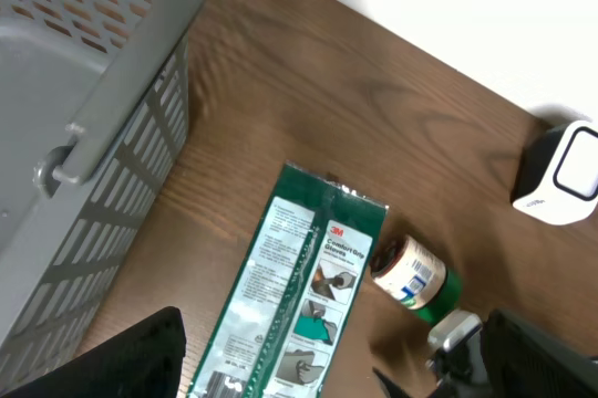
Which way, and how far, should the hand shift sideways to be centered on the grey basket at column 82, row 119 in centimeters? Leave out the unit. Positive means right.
-9.5

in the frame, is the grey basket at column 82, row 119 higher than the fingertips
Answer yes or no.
yes

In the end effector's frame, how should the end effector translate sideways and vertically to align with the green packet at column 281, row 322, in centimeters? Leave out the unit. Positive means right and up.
-5.5, -22.2

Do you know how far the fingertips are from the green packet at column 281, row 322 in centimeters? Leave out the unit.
32.0

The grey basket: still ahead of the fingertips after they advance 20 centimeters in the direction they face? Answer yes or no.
no

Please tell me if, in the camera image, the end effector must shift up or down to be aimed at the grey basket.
up

